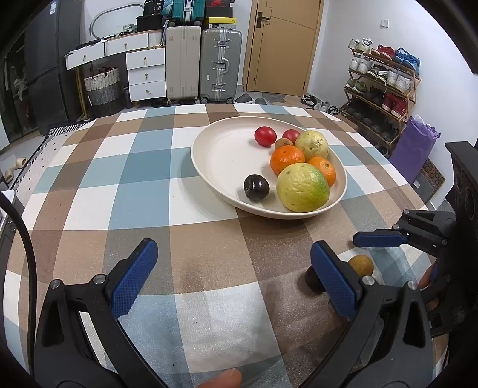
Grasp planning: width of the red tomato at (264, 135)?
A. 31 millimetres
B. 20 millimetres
A.
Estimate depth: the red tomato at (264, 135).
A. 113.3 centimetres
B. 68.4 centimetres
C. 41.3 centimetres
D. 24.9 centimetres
D.
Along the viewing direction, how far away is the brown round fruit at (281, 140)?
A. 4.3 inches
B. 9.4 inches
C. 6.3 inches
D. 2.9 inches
B.
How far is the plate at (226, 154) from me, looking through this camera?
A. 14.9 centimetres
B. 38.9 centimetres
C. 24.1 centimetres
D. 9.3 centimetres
C.
